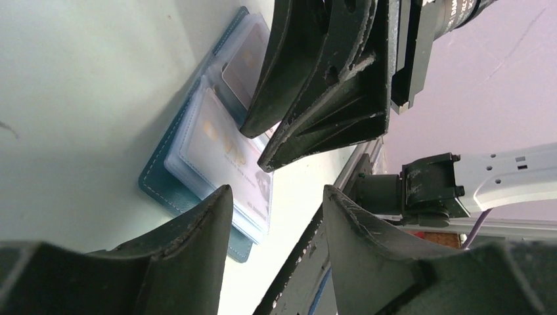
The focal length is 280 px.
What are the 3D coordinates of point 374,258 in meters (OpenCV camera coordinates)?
(0.022, 0.024, 0.067)

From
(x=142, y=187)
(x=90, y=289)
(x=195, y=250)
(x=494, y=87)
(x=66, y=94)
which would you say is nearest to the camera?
(x=90, y=289)

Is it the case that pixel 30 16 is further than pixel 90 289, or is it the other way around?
pixel 30 16

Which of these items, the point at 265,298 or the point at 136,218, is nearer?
the point at 136,218

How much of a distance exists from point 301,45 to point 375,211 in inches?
12.64

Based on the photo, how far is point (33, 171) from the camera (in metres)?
0.097

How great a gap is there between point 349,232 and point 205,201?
0.198 ft

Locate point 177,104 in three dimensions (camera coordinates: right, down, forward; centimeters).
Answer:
(-5.6, -3.0, 15.5)

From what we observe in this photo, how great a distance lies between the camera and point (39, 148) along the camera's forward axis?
0.325 ft

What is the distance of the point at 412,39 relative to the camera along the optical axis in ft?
0.409

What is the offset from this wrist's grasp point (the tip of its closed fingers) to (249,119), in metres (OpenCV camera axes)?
(-0.019, -0.044, 0.038)

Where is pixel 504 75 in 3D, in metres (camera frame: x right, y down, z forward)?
(0.453, -0.167, 0.562)

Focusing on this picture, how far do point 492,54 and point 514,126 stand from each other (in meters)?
0.163

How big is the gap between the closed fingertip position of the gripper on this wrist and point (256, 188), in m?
0.047

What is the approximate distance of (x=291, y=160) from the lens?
0.180m

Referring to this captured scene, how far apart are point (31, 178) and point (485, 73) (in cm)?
72.0

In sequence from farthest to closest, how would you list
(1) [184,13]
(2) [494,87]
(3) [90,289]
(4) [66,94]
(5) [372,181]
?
(2) [494,87] → (5) [372,181] → (1) [184,13] → (4) [66,94] → (3) [90,289]

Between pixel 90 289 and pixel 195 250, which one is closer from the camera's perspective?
pixel 90 289

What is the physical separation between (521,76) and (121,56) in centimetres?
70.4

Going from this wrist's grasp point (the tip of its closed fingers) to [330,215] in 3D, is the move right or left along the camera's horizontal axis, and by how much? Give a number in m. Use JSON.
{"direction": "right", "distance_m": 0.023}

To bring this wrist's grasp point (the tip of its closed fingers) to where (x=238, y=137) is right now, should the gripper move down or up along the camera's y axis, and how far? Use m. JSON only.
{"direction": "up", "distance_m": 0.032}

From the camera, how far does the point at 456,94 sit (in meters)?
0.610

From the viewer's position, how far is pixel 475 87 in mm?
591

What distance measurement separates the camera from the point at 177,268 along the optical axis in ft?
0.225

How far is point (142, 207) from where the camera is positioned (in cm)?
13.2

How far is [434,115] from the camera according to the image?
645mm

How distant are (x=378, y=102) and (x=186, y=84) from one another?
0.107m
